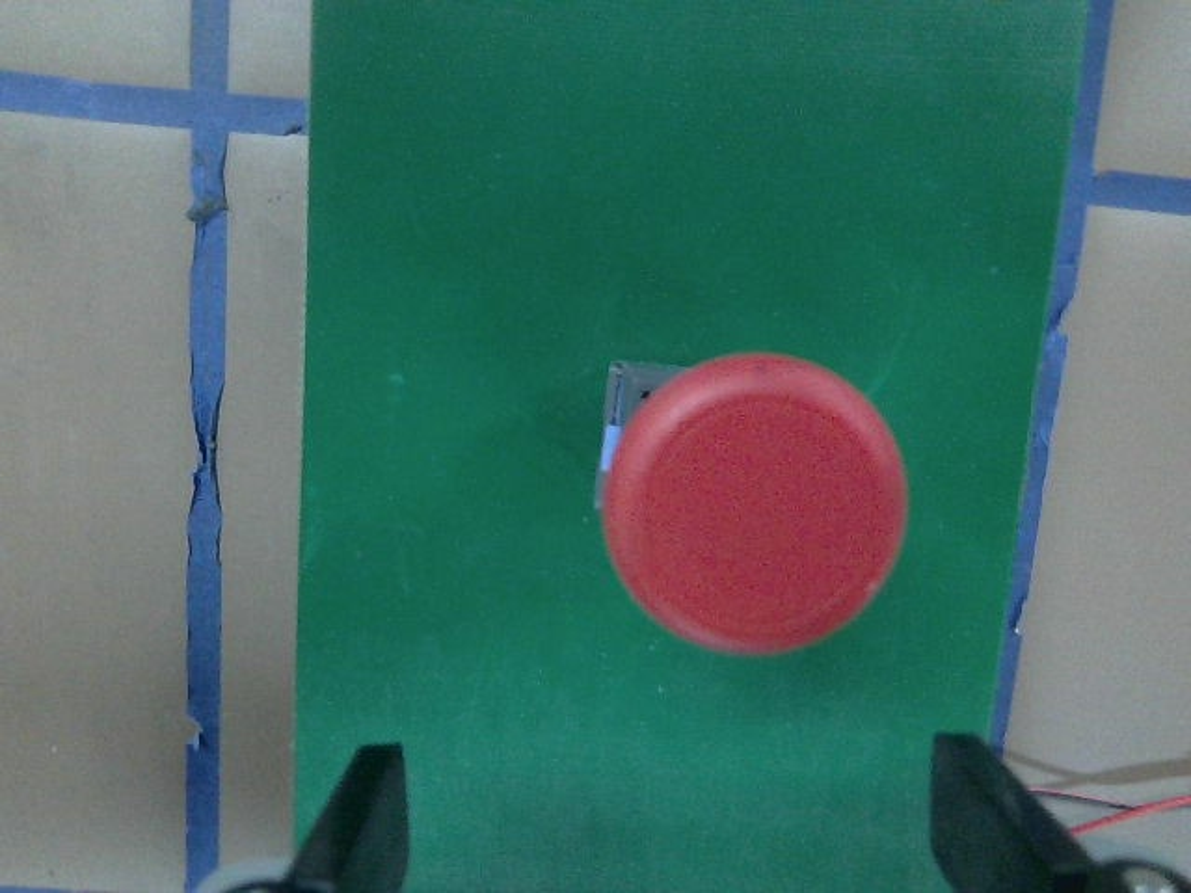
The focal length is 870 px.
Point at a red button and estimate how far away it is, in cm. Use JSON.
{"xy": [754, 493], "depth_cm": 12.2}
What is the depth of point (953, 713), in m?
0.19
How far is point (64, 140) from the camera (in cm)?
23.3
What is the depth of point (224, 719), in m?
0.26
